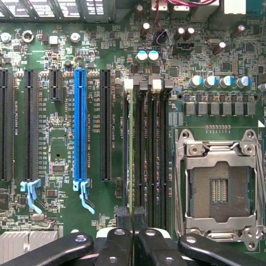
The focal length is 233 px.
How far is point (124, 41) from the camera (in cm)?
20.1
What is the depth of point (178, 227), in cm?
19.5
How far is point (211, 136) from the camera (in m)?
0.20
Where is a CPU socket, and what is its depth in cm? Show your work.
Position in the image: (221, 186)
Edge pixels: (175, 190), (265, 190)
Size in the image = 265 − 175 = 90 px
Real size ≈ 7.9 cm
Distance from the camera = focal length × real size ÷ size in the image = 233 × 7.9 ÷ 90 = 20.5 cm
